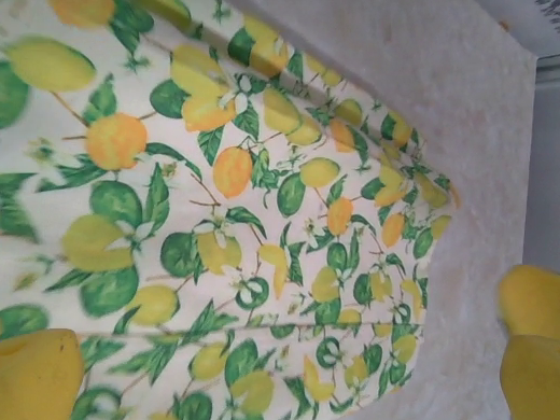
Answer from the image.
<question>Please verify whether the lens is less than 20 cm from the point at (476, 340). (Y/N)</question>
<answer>N</answer>
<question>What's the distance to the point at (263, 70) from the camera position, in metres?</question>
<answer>0.217 m</answer>
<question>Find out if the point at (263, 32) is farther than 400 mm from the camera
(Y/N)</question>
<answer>N</answer>
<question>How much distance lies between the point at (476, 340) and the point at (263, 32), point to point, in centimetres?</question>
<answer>42.6 cm</answer>
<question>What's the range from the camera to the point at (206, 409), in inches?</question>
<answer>7.9 in</answer>
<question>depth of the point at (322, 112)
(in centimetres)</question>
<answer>21.6 cm</answer>
